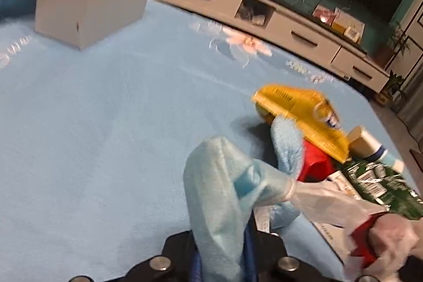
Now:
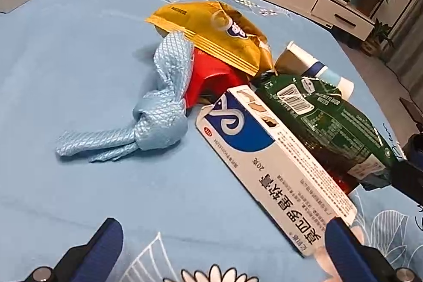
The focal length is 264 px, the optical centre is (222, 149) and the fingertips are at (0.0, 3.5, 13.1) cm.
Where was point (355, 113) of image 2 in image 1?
[415, 197]
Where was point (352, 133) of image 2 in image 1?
[413, 214]
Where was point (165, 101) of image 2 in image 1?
[289, 188]
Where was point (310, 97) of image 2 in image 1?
[382, 182]
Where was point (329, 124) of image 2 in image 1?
[398, 206]
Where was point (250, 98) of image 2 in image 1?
[344, 184]
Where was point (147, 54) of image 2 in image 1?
[243, 128]
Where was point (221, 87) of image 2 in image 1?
[321, 173]
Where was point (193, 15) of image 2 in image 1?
[298, 103]
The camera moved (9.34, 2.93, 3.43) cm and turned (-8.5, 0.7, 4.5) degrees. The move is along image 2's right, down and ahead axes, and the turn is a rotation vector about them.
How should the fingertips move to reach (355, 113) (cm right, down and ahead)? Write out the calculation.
In image 1: (415, 197)
Lens distortion: too large to triangulate
Depth ~ 17.9 cm
Right of the camera ~ 10.0 cm
Down from the camera ~ -2.7 cm
Offset = (right, down, depth) - fingertips = (10.0, -2.7, 17.9) - (0.0, 3.5, 13.1) = (10.0, -6.2, 4.8) cm
Would closing now pinch that exact spot? no
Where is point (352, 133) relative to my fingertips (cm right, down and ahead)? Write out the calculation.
In image 1: (413, 214)
Lens distortion: too large to triangulate
Depth ~ 17.6 cm
Right of the camera ~ 9.5 cm
Down from the camera ~ -1.1 cm
Offset = (right, down, depth) - fingertips = (9.5, -1.1, 17.6) - (0.0, 3.5, 13.1) = (9.5, -4.6, 4.5) cm
Would closing now pinch that exact spot? no
